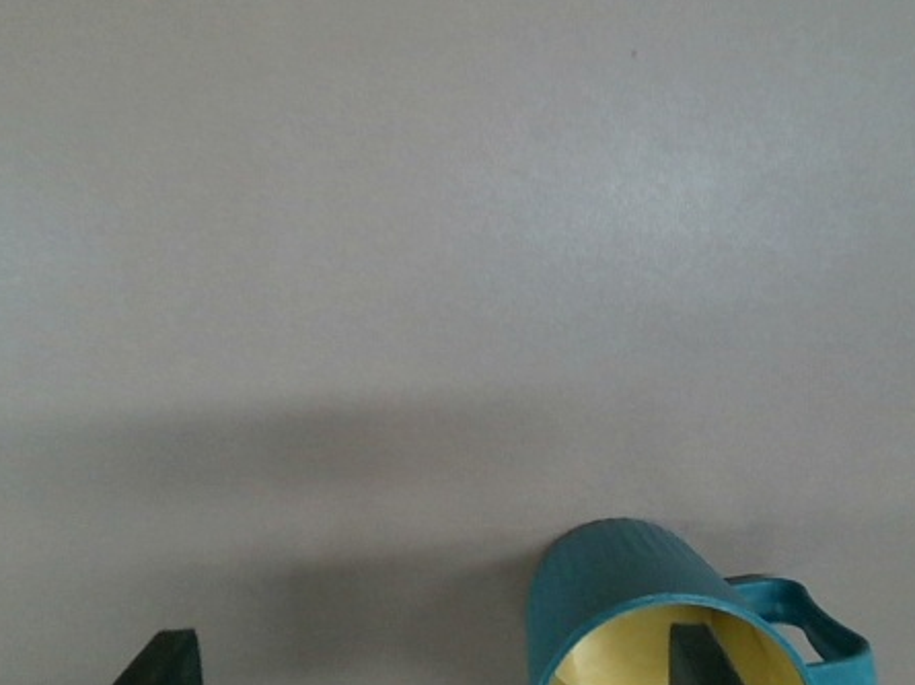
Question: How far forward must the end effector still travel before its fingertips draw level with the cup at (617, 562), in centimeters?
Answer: The cup at (617, 562): 9.1 cm.

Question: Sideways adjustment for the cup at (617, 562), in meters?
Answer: It's 0.054 m to the right.

